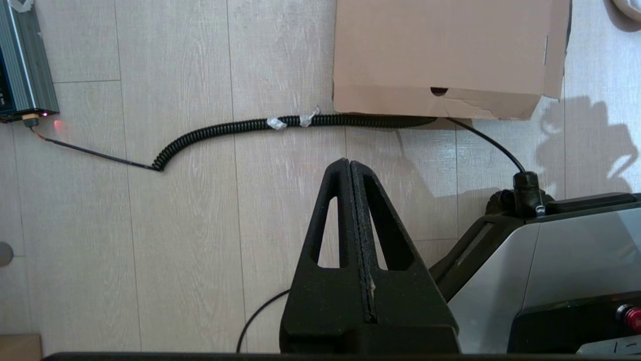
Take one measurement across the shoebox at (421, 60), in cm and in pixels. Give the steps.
Actual span: about 35.1 cm
Edge pixels: (334, 60), (564, 60)
Span in pixels = 564 - 334 = 230 px
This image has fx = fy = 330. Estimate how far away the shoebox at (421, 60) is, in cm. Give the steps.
Distance = focal length * actual span / span in pixels = 330 * 35.1 / 230 = 50.4 cm
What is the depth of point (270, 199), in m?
0.613
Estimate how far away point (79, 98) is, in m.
0.602
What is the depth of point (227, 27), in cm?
59.3
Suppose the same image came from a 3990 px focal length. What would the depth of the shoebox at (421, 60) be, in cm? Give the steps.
Distance = focal length * actual span / span in pixels = 3990 * 35.1 / 230 = 608.9 cm
